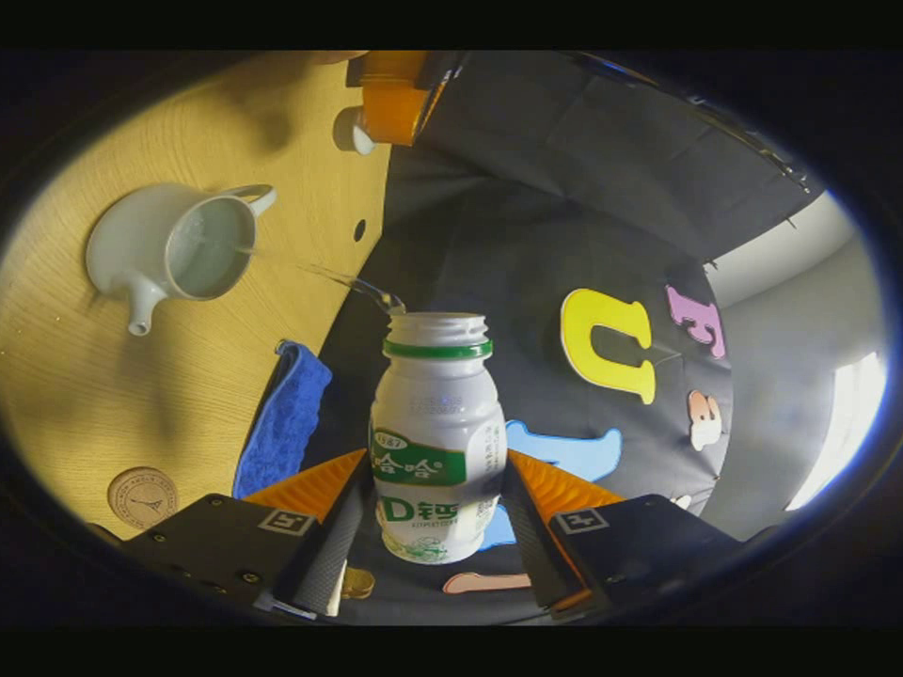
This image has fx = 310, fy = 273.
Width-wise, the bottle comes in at 0.056 metres.
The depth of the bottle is 0.110 metres.
